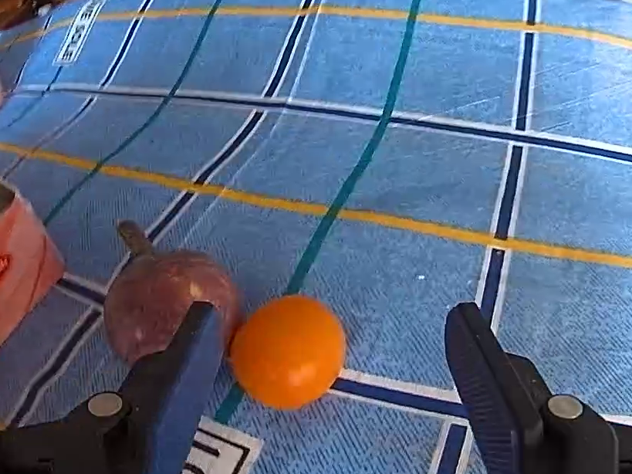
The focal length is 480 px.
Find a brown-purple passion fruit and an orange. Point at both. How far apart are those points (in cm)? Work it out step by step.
Brown-purple passion fruit: at (164, 306), depth ≈ 13.6 cm
Orange: at (289, 350), depth ≈ 13.9 cm
Gap in the image plane ≈ 4.0 cm
Depth gap = 13.9 - 13.6 = 0.3 cm
Straight-line distance = sqrt(gap in the image plane^2 + depth gap^2) = sqrt(4.0^2 + 0.3^2) = 4.0 cm
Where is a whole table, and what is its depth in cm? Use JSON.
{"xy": [403, 137], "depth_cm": 25.8}
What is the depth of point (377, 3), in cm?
30.2
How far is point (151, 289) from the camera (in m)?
0.138
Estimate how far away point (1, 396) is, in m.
0.151
